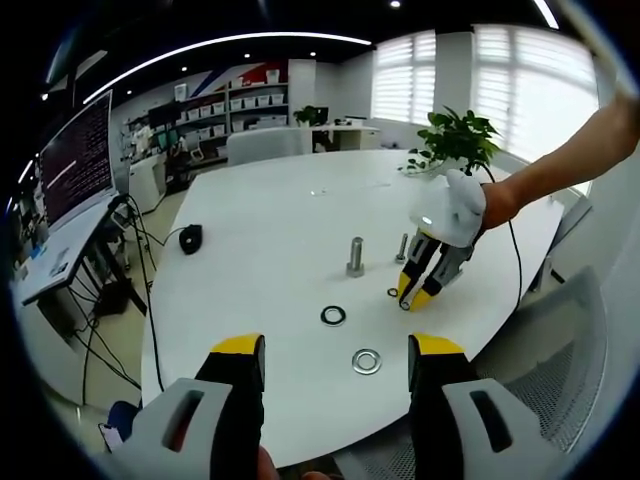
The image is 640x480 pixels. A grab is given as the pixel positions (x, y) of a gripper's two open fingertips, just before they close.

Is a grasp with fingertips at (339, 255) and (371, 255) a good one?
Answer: Yes

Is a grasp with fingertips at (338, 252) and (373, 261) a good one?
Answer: Yes

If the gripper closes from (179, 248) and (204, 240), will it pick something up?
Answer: Yes

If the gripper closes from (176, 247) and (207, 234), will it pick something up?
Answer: Yes

